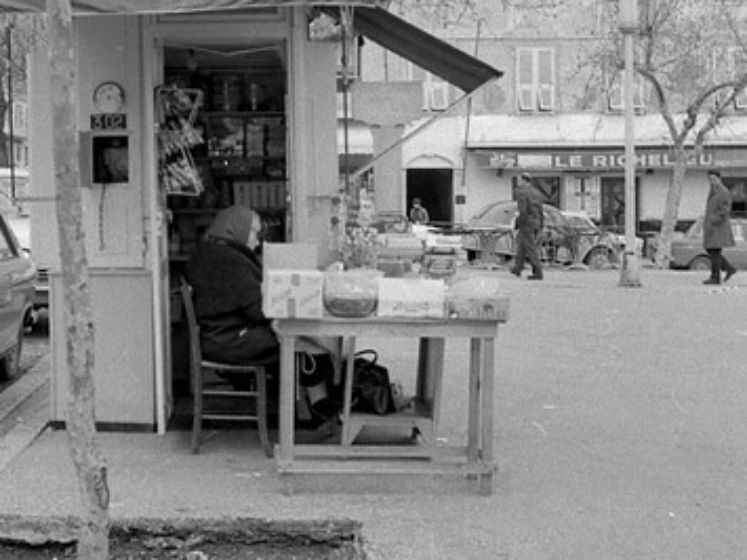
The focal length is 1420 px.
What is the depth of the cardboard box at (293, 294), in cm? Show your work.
Opposite edges: (262, 294), (322, 294)
Real size ≈ 28.0 cm
Size in the image = 322 - 262 = 60 px
Distance from the camera = focal length · real size / size in the image = 1420 · 28.0 / 60 = 662.7 cm
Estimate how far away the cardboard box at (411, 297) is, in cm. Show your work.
Opposite edges: (378, 297), (445, 298)
Real size ≈ 31.7 cm
Size in the image = √((445 - 378)² + (298 - 297)²) = 67 px
Distance from the camera = focal length · real size / size in the image = 1420 · 31.7 / 67 = 671.9 cm
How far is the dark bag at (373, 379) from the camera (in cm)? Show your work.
Opposite edges: (373, 351), (373, 416)
Real size ≈ 36.0 cm
Size in the image = 416 - 351 = 65 px
Distance from the camera = focal length · real size / size in the image = 1420 · 36.0 / 65 = 786.5 cm
